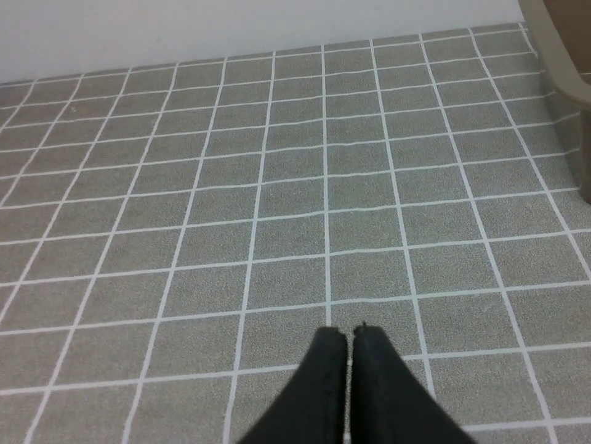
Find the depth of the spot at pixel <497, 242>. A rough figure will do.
33 cm
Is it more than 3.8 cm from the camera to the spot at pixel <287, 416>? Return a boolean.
true
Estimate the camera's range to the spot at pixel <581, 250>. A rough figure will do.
32 cm
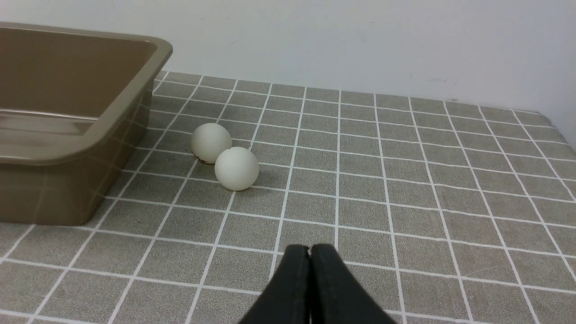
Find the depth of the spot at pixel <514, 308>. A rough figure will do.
30 cm
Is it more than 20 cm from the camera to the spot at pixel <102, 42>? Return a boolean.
true
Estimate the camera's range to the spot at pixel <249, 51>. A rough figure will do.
56 cm
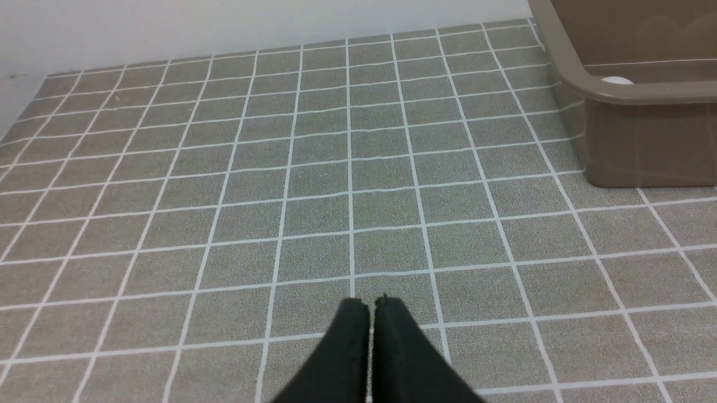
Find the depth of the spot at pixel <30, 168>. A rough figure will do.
42 cm
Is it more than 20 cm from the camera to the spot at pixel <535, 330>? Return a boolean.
true
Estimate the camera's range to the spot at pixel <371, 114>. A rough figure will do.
45 cm
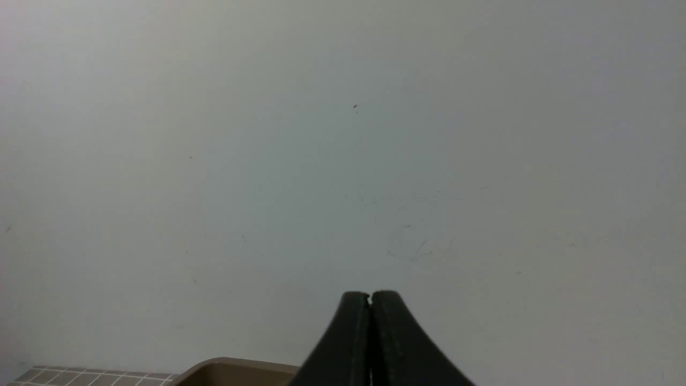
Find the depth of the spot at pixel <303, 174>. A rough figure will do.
63 cm
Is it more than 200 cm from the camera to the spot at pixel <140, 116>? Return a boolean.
false
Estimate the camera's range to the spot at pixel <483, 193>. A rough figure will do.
58 cm
